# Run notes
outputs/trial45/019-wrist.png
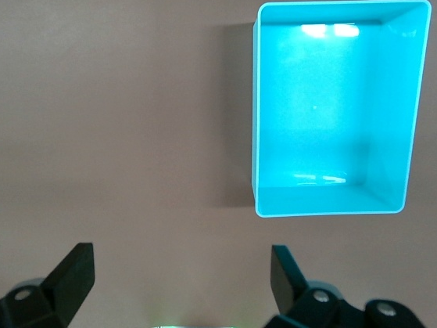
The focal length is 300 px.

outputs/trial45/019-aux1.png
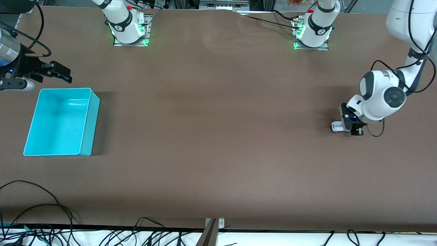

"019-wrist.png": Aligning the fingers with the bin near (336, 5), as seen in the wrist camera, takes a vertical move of 219 millimeters up.
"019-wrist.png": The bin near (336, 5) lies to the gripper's right.
